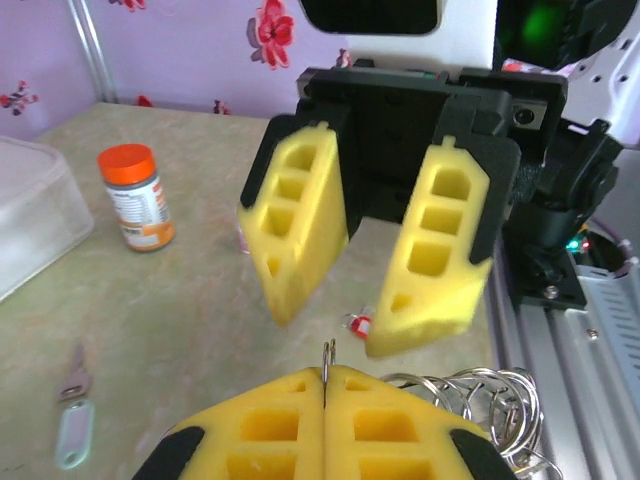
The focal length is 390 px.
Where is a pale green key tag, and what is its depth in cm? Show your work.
Pixel: (76, 422)
Opposite edges: (58, 431), (91, 436)
Apparent size = √((91 − 58)² + (436 − 431)²) = 33 px
Real size ≈ 2.5 cm
Depth = focal length × real size ÷ apparent size = 390 × 2.5 ÷ 33 = 29.5 cm
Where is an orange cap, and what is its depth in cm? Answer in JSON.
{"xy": [127, 164], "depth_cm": 37.6}
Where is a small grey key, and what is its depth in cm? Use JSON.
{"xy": [76, 384], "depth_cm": 31.4}
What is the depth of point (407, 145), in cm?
14.8
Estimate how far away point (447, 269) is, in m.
0.105
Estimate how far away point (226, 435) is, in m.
0.062
